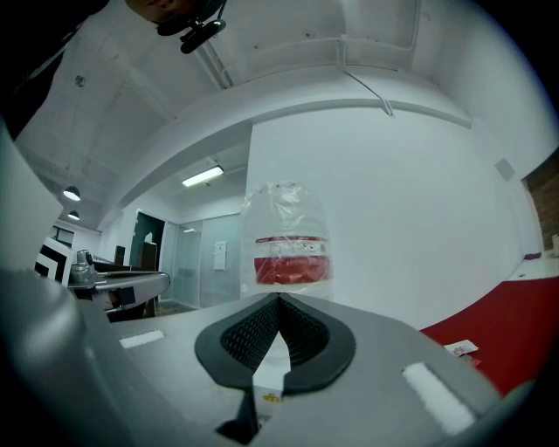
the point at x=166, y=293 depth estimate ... 269.4cm.
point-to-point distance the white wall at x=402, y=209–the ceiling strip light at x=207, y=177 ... 296.6cm.
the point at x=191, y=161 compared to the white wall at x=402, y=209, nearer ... The white wall at x=402, y=209.
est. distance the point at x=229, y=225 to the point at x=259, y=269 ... 284.4cm.
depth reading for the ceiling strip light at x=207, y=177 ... 241.1cm.
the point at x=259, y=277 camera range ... 26.3cm.
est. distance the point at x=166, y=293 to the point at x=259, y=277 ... 429.3cm.
